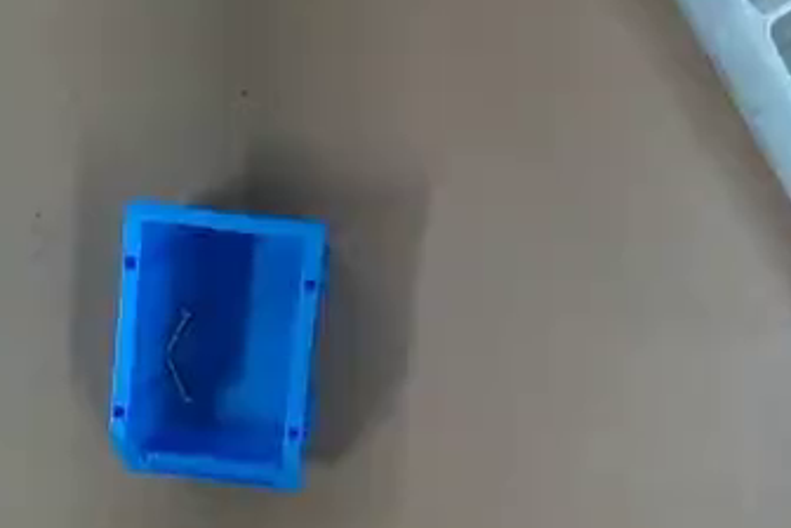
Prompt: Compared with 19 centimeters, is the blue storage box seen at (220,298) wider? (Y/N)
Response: N

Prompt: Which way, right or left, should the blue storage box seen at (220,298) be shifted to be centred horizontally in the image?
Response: right

